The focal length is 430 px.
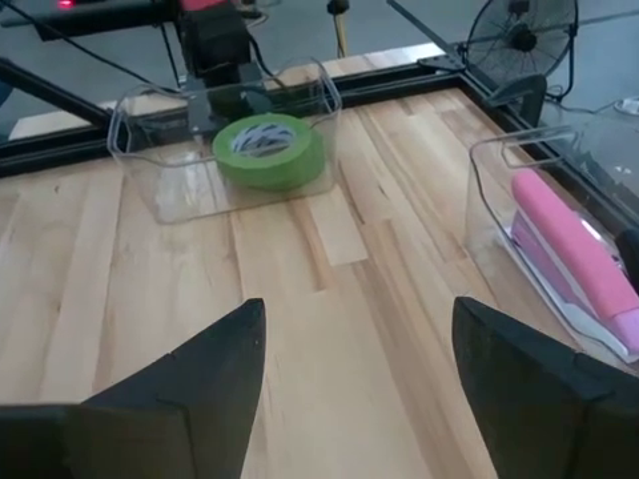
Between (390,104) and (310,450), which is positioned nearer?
(310,450)

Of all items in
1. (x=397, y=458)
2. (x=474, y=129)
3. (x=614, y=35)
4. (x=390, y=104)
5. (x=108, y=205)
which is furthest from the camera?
(x=614, y=35)

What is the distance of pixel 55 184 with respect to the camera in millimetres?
594

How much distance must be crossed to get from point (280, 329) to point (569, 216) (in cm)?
27.2

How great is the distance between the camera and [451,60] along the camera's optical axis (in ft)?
2.358

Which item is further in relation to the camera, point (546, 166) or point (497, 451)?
point (546, 166)

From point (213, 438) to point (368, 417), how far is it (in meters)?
0.294

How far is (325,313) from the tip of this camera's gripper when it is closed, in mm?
302

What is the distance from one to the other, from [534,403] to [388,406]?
28.9 cm

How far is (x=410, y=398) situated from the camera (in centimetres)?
34.2

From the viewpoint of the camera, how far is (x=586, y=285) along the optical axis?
1.110 feet

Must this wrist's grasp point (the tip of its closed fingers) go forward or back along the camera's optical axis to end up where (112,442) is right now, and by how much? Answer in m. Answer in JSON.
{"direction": "back", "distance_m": 0.069}

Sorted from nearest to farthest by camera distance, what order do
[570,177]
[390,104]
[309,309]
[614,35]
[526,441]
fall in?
[526,441], [309,309], [570,177], [390,104], [614,35]

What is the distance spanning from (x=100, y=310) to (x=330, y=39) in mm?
3052

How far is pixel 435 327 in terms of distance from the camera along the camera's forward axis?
0.386 metres

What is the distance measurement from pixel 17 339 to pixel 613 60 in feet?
10.490

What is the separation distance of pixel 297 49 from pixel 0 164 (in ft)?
8.799

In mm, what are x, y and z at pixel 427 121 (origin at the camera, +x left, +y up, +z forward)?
(-158, 172, 628)

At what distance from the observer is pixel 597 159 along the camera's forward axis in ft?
1.511

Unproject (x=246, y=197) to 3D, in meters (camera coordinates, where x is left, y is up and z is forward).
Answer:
(0.086, 0.050, 0.514)

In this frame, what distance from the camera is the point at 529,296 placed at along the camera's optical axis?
1.298 ft

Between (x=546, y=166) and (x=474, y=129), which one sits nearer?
(x=546, y=166)

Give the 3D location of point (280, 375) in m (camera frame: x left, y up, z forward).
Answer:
(0.033, -0.116, 0.365)

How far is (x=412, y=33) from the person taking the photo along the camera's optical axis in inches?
122.40

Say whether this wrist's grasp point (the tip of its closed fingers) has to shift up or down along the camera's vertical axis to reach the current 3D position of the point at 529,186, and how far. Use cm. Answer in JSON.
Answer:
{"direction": "up", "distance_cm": 6.7}

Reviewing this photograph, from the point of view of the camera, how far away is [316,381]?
1.179 ft

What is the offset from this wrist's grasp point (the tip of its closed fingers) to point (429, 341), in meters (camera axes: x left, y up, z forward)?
(-0.085, -0.070, 0.268)
